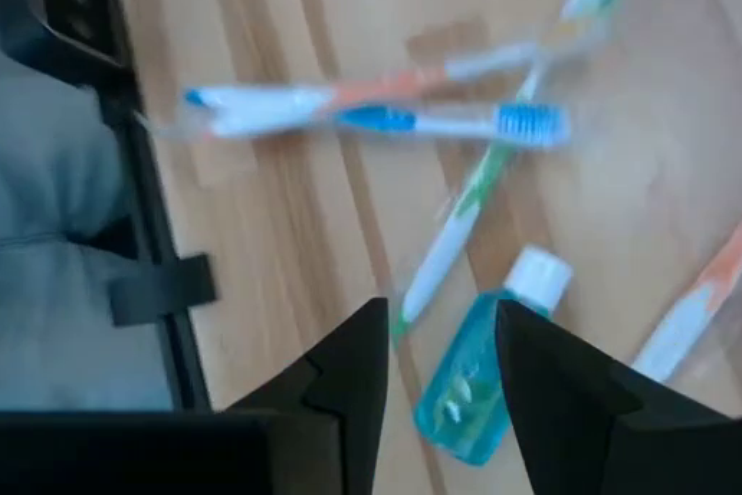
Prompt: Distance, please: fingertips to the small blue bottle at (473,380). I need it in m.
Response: 0.094 metres

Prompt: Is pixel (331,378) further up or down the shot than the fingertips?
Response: down

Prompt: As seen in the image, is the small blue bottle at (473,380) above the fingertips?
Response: no

